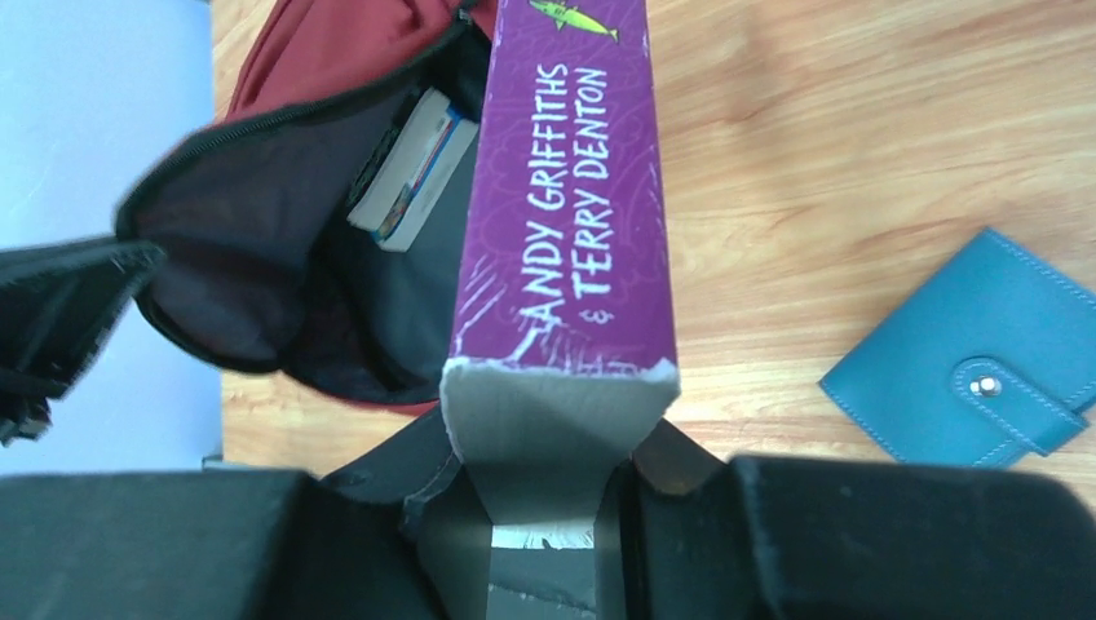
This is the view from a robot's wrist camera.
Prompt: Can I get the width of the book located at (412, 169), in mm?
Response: 49mm

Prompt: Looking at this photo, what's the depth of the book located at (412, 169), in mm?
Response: 411mm

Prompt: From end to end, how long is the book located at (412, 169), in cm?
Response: 11.9cm

